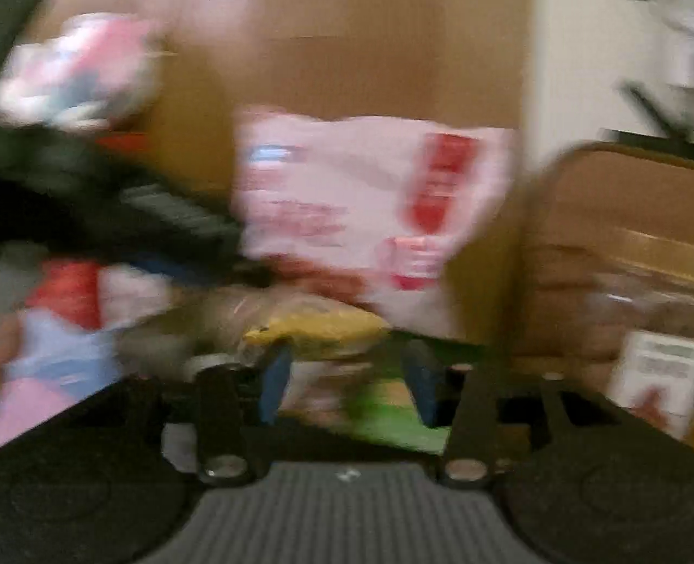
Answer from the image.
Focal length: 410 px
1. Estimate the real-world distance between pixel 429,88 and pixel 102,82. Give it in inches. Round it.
Around 13 in
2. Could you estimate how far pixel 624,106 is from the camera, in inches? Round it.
Around 11 in
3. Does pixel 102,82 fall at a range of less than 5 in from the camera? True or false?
False
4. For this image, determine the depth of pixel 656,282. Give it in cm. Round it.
Around 18 cm
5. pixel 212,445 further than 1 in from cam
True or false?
True
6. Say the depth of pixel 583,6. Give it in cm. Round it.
Around 26 cm
